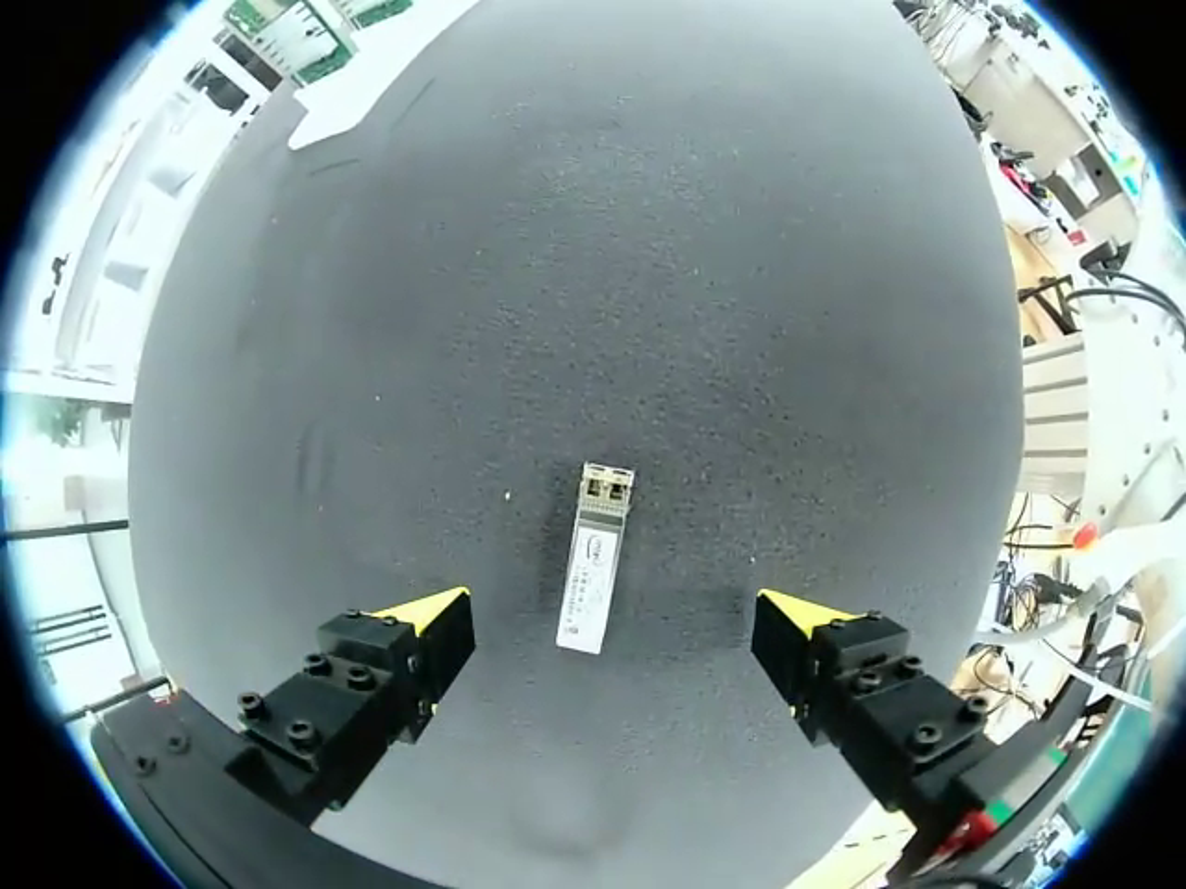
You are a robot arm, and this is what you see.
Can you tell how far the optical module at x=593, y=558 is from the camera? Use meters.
Around 0.10 m.
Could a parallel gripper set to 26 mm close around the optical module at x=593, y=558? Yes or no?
yes
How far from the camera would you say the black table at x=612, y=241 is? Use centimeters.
Roughly 11 cm.
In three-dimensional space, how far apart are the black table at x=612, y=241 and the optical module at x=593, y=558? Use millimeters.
That's roughly 98 mm.
